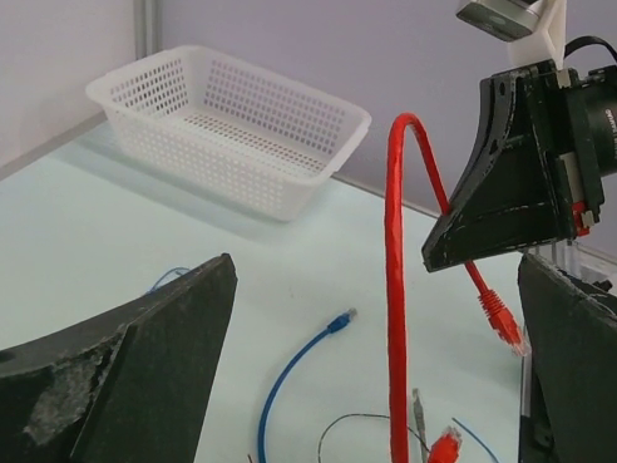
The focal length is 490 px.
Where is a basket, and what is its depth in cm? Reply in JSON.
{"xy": [243, 131], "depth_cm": 84.5}
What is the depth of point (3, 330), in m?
0.474
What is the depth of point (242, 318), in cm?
55.7
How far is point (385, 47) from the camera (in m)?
0.752
